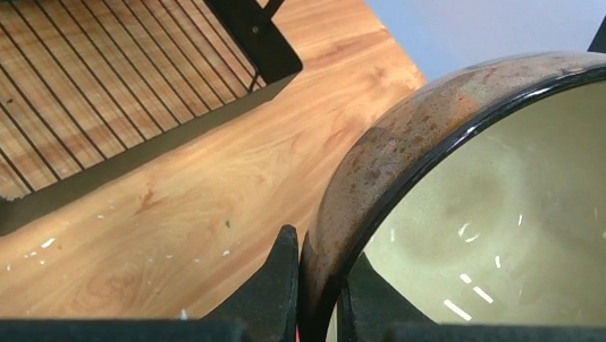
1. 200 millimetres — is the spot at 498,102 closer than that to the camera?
yes
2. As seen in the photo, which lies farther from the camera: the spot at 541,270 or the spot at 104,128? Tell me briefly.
The spot at 104,128.
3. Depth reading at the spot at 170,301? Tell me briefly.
The depth is 341 millimetres.
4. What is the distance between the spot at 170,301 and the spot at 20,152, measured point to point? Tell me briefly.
I get 141 millimetres.
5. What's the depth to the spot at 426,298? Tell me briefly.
156 millimetres.
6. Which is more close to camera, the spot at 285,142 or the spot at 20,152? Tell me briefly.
The spot at 20,152, I think.
